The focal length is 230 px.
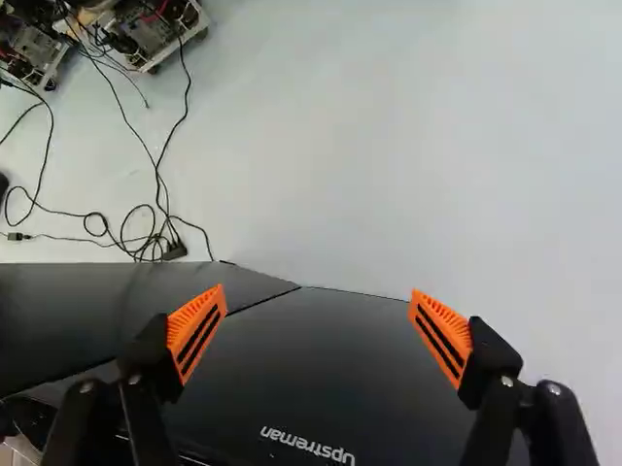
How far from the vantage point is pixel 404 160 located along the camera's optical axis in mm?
873

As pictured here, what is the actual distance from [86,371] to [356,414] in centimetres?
25.8

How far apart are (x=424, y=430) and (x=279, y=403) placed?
0.408 feet

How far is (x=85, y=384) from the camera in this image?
9.7 cm

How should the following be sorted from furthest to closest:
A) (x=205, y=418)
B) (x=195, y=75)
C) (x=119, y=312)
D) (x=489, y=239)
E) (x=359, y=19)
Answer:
(x=195, y=75)
(x=359, y=19)
(x=489, y=239)
(x=119, y=312)
(x=205, y=418)

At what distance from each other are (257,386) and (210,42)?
1539 millimetres

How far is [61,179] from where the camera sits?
1.35m

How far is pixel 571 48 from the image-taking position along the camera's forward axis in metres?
0.75

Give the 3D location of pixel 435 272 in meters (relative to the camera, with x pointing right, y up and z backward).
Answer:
(0.406, -0.103, -0.817)

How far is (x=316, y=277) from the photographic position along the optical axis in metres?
0.93

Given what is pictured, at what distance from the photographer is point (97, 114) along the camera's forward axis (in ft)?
4.28

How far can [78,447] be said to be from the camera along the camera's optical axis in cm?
7.6

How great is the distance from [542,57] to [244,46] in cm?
121.1

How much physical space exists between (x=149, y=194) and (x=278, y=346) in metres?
1.24

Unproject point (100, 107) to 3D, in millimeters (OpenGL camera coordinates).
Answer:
(-1272, 787, -1305)

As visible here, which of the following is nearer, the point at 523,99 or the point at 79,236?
the point at 523,99

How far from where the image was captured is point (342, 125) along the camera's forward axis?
94.2cm

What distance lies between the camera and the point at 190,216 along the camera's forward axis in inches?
43.18

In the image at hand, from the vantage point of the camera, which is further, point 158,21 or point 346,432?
point 158,21

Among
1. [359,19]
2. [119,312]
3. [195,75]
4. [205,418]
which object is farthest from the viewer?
[195,75]

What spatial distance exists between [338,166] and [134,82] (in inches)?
50.32

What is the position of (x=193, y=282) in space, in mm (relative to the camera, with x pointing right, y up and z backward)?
(-326, -101, -597)
